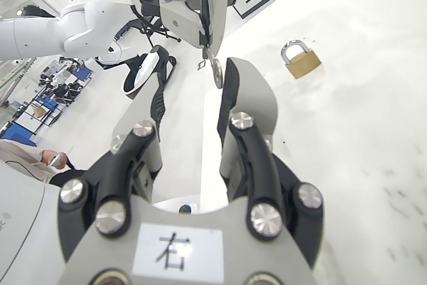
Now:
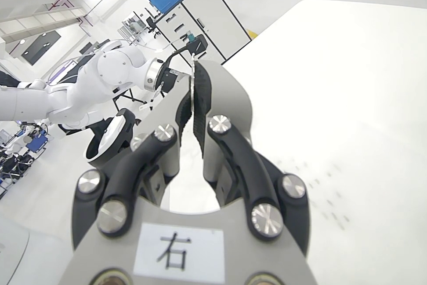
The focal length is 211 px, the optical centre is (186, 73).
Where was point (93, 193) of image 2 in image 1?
on the gripper
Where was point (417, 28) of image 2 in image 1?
out of view
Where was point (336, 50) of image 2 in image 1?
out of view
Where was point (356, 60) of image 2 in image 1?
out of view
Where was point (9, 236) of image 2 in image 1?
[18, 203]
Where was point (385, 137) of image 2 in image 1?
out of view
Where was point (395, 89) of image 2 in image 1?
out of view
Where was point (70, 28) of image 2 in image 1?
out of view
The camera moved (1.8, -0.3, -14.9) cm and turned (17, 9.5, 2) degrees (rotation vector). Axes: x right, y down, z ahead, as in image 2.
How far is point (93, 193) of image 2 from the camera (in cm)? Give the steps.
In image 1: it moves with the camera, so can't triangulate
Depth ≈ 6.7 cm
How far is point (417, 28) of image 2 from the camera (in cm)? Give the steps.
In image 1: out of view, so can't triangulate
Depth ≈ 31.8 cm
